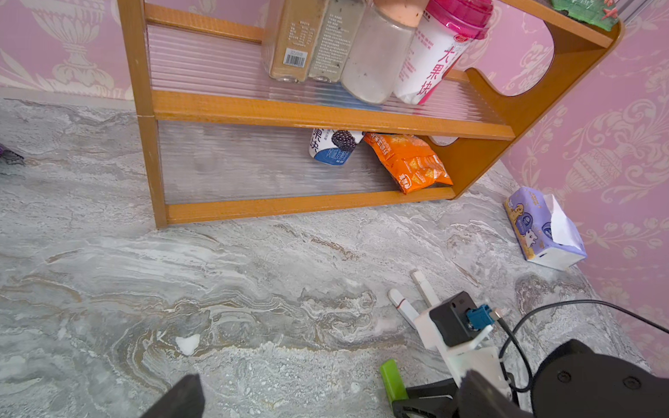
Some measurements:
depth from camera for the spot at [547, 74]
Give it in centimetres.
40.3 cm

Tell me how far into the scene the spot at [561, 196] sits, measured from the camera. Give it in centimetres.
68.7 cm

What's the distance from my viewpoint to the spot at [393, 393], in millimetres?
300 mm

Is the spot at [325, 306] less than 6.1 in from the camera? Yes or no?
No

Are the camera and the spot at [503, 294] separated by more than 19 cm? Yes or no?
Yes

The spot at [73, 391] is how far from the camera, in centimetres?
22.6 cm

